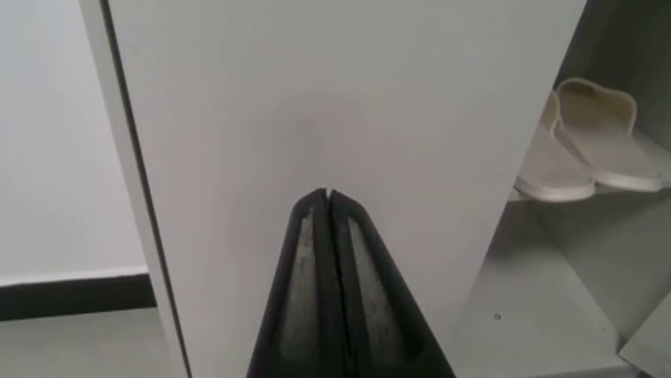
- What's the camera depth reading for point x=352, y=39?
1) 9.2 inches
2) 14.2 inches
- 1
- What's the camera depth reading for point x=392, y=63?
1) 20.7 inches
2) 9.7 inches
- 2
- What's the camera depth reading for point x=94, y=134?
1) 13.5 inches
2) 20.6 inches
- 2
